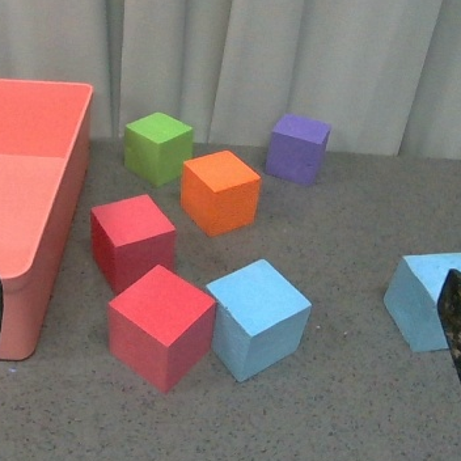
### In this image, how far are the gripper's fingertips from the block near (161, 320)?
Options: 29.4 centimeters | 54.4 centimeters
29.4 centimeters

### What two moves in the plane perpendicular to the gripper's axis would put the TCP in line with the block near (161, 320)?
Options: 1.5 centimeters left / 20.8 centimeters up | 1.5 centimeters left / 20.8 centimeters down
1.5 centimeters left / 20.8 centimeters down

